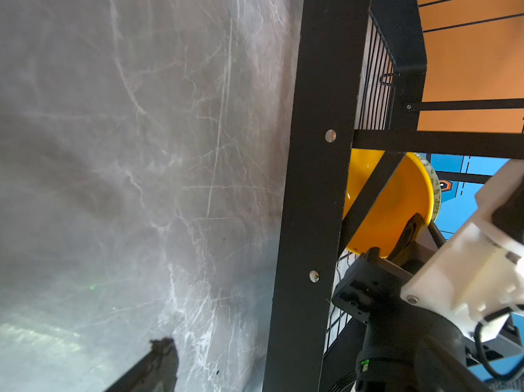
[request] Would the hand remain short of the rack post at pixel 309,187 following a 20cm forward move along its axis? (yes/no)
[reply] No
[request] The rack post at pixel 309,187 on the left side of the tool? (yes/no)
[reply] No
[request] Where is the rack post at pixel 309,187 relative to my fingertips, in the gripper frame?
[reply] Right: 1.0cm, then up: 2.4cm, then forward: 10.3cm
